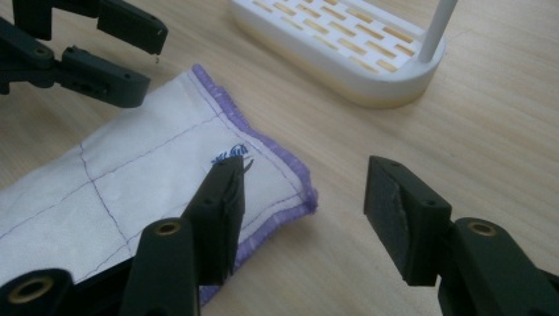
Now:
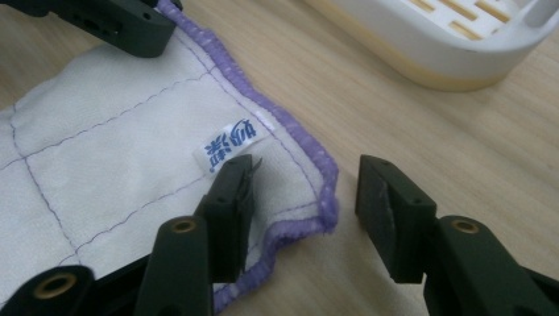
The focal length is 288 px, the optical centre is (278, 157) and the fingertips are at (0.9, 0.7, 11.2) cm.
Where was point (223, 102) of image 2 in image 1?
[226, 134]
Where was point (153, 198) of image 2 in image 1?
[178, 204]
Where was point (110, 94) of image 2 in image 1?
[146, 135]
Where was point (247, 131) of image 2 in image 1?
[242, 150]
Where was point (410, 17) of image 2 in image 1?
[344, 61]
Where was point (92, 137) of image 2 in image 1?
[137, 165]
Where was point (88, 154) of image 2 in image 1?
[134, 176]
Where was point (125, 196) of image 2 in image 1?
[160, 204]
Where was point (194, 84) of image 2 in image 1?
[207, 125]
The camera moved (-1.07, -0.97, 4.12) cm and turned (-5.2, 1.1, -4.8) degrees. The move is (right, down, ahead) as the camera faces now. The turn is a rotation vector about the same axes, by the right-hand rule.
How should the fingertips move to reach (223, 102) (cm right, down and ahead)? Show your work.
Match in image 1: (226, 134)
Lens distortion: small
With the camera's turn undone = (226, 134) rotated by (5.2, -1.1, 4.8) degrees = (223, 103)
Shift in y = 103 - 102 = 1 px, too small to triangulate
Depth by eye ≈ 10.7 cm
Right of the camera = (x - centre x) · depth / focal length = (223 - 278) · 10.7 / 288 = -2.0 cm
Down from the camera = (y - centre y) · depth / focal length = (102 - 157) · 10.7 / 288 = -2.0 cm
Offset = (right, down, depth) - fingertips = (-2.0, -2.0, 10.7) - (0.9, 0.7, 11.2) = (-2.9, -2.7, -0.5) cm
Would closing now pinch that exact spot? no
